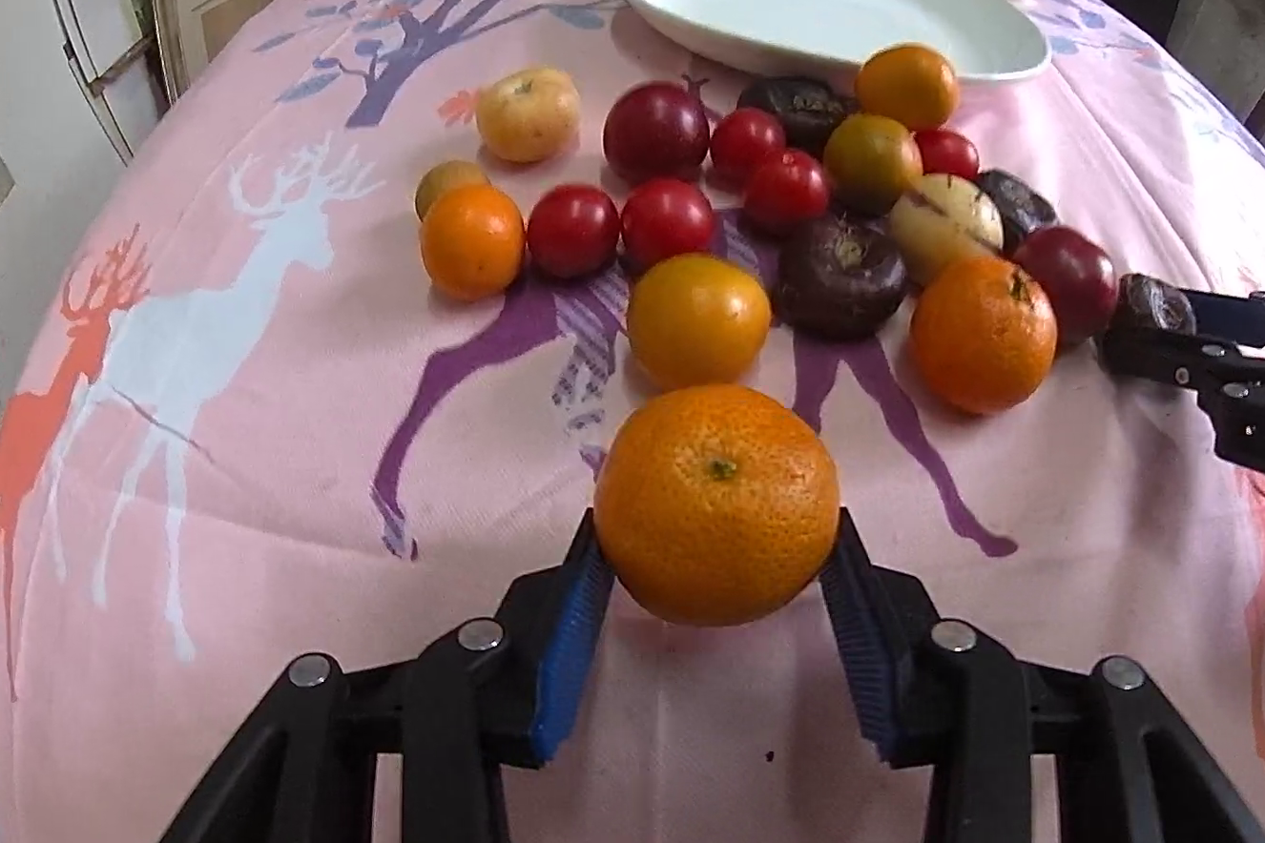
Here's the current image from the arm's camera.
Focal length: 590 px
(1) Does the dark wrinkled fruit @ (842, 278) measure under 0.06m across?
A) No
B) Yes
Solution: B) Yes
(2) To get the dark wrinkled fruit @ (842, 278) to the horizontal middle of the wrist-camera image, which way does it need to be moved sideways?
A) right
B) left
Solution: B) left
